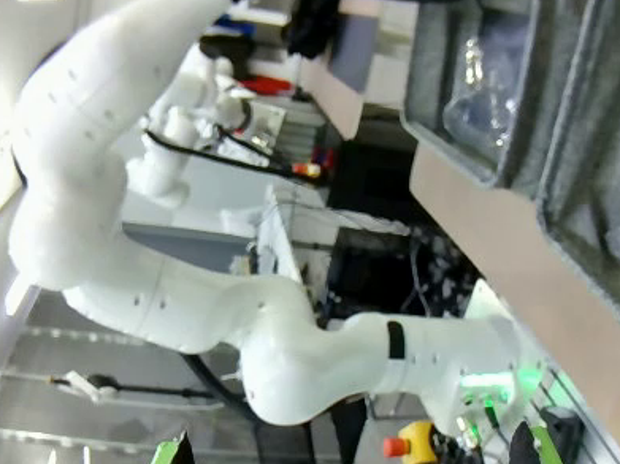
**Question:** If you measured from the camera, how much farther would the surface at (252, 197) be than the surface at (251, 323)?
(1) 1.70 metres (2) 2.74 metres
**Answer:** 1

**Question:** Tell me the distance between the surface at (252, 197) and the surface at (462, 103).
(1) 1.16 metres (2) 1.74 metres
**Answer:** 2

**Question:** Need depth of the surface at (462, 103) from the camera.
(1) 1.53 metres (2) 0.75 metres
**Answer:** 2

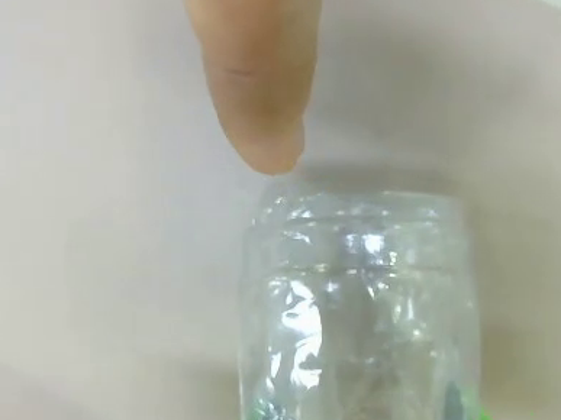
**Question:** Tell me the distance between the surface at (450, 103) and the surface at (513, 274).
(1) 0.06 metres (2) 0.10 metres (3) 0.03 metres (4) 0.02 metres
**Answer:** 1

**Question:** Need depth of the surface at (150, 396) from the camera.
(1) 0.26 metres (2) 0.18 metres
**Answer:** 2

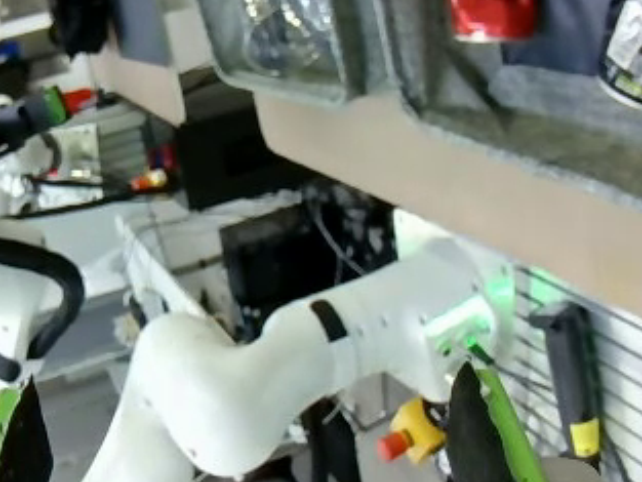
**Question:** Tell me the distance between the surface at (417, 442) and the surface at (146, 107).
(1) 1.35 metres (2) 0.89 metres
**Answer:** 1

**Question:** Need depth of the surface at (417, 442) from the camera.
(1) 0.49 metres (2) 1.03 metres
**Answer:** 2

